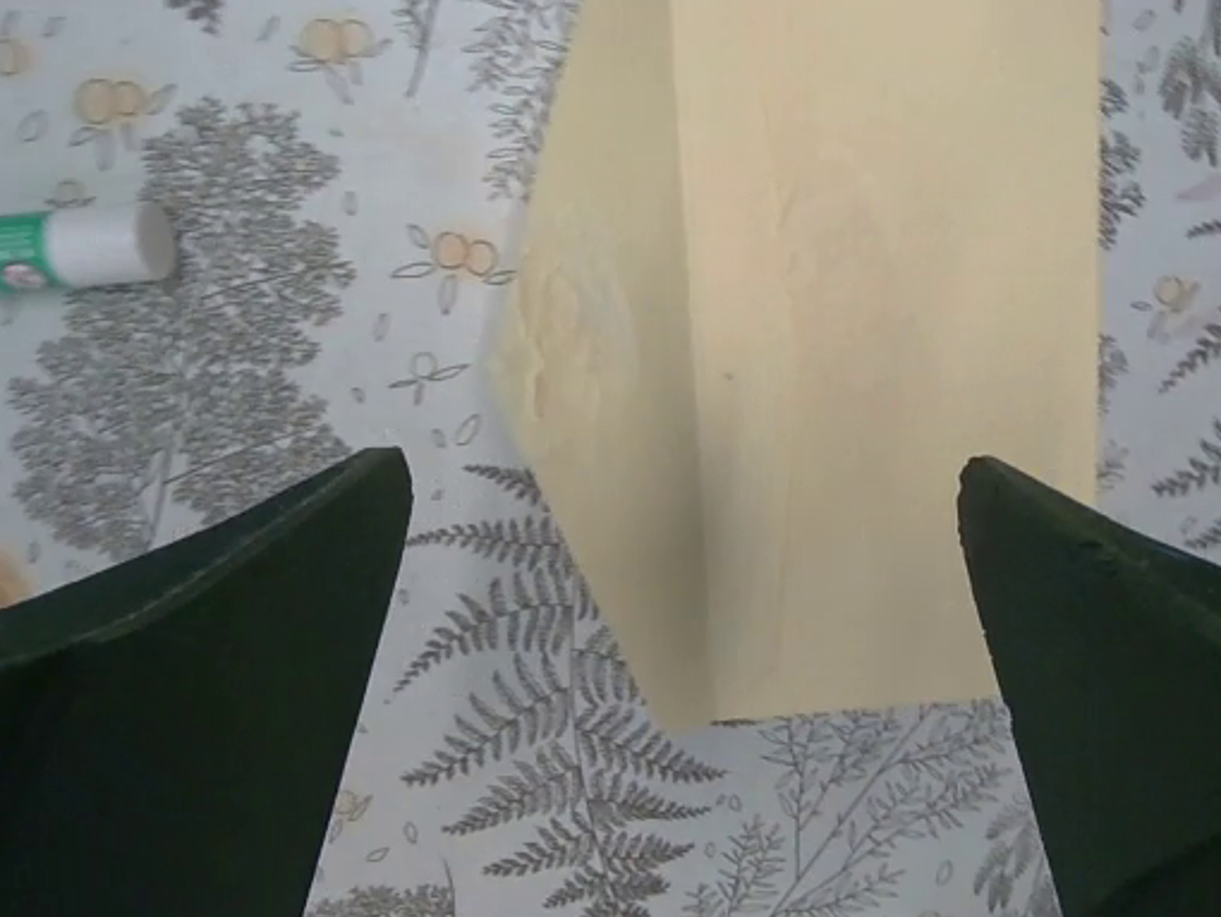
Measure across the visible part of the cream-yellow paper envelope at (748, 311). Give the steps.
True span ≈ 16.0 cm
Edge pixels: (503, 311), (1097, 311)
Apparent span = 1097 - 503 = 594 px
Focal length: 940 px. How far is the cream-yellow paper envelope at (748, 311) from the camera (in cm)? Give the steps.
Distance from the camera = focal length × true span / apparent span = 940 × 16.0 / 594 = 25.3 cm
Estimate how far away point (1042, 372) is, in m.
0.26
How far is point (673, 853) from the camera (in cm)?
27.7
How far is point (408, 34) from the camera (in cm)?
23.6
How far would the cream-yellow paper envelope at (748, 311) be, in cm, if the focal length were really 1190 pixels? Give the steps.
Distance from the camera = focal length × true span / apparent span = 1190 × 16.0 / 594 = 32.1 cm
